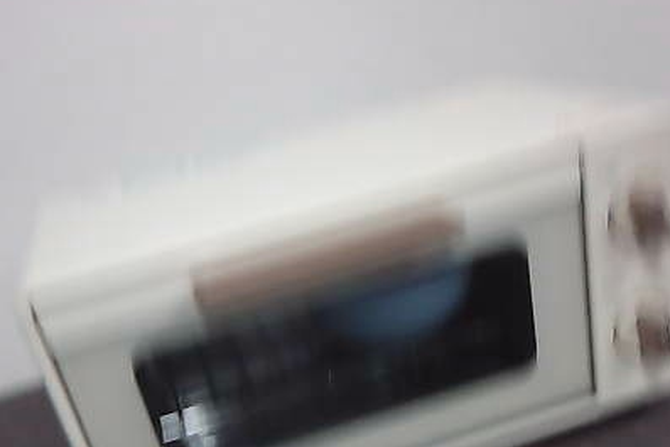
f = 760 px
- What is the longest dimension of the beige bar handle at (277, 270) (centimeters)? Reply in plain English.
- Looks like 14.3 cm.
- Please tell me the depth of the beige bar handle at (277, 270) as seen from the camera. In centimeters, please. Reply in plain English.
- The depth is 38.3 cm.
